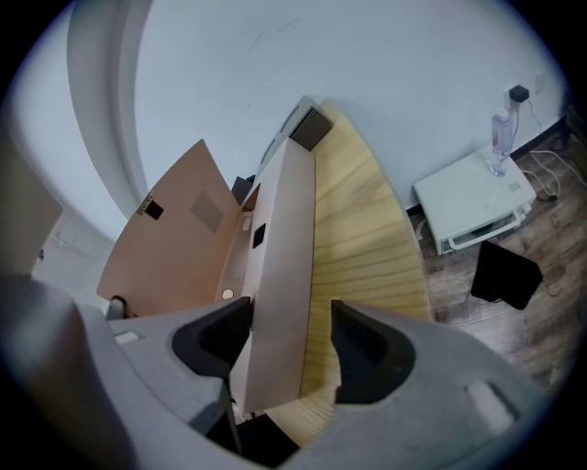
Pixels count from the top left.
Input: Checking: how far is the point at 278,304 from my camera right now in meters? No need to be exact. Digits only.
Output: 0.10
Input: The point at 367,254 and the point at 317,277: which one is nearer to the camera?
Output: point at 367,254
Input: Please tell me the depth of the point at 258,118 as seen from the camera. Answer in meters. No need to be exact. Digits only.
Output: 0.33
